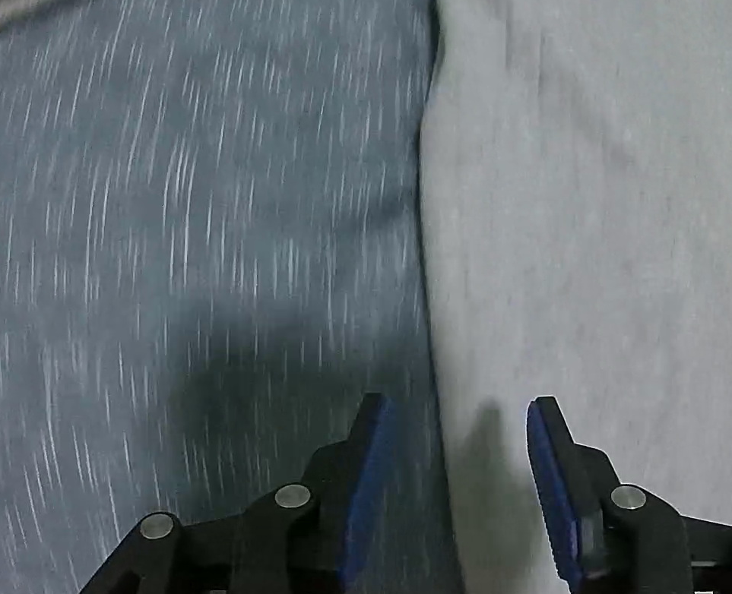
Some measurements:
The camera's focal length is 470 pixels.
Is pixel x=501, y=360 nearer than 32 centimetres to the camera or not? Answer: Yes
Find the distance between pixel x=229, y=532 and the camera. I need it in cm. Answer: 7.6 centimetres
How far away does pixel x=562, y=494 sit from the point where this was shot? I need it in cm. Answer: 7.6 centimetres
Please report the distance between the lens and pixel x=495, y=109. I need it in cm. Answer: 18.7 centimetres
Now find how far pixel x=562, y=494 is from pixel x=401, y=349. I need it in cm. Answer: 9.1 centimetres
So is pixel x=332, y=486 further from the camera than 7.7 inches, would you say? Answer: No
